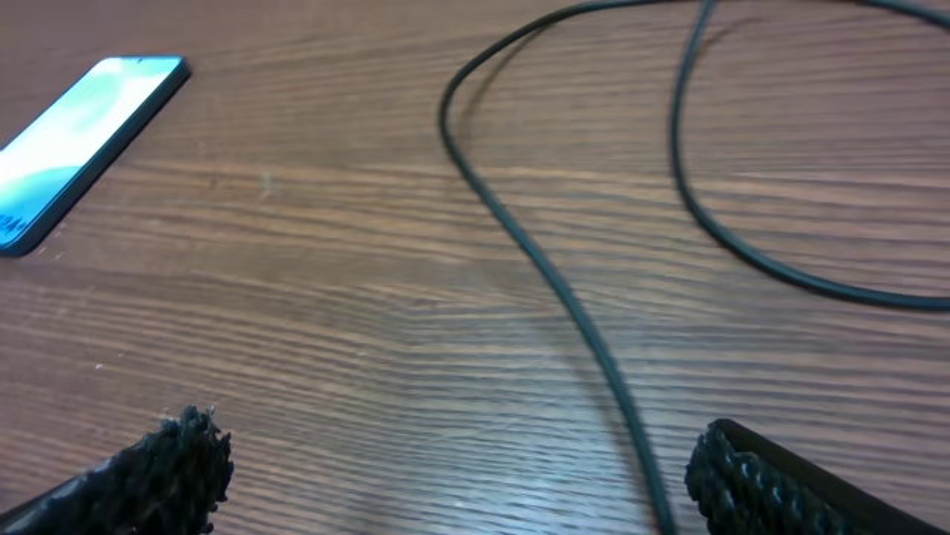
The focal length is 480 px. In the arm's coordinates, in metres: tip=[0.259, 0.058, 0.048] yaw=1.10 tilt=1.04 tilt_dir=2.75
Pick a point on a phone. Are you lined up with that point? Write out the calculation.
Phone: at (61, 153)
Spot straight below the gripper: (497, 495)
Gap right in the image ≈ -0.246 m
Gap up in the image ≈ 0.180 m
Image right, in the arm's axes = (cos(yaw), sin(yaw)) = (cos(1.10), sin(1.10)) = (0.454, 0.891)
Image up, in the arm's axes = (-sin(yaw), cos(yaw)) = (-0.891, 0.454)
Move = gap right × image right + gap up × image up = -0.246 × (0.454, 0.891) + 0.180 × (-0.891, 0.454) = (-0.272, -0.137) m
Target = tip + move = (0.259, 0.058) + (-0.272, -0.137) = (-0.013, -0.079) m
Length of the move = √((-0.272)² + (-0.137)²) = 0.305 m
Lined up (within 0.02 m)? 0.305 ≥ 0.02, so no
